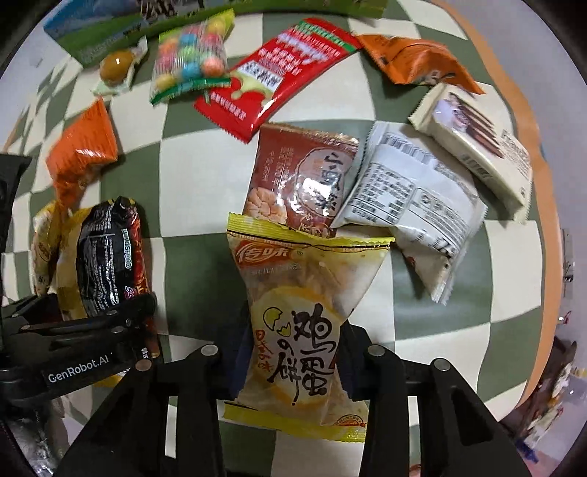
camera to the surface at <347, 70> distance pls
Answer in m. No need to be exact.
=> It's 0.14 metres away.
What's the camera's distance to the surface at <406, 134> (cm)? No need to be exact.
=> Maybe 13 centimetres.
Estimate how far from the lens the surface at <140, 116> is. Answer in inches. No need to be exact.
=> Its depth is about 6 inches.
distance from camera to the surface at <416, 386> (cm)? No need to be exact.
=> The surface at <416, 386> sits about 6 centimetres away.
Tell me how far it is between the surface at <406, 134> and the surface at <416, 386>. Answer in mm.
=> Approximately 148 millimetres.
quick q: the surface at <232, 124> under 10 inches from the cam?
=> yep
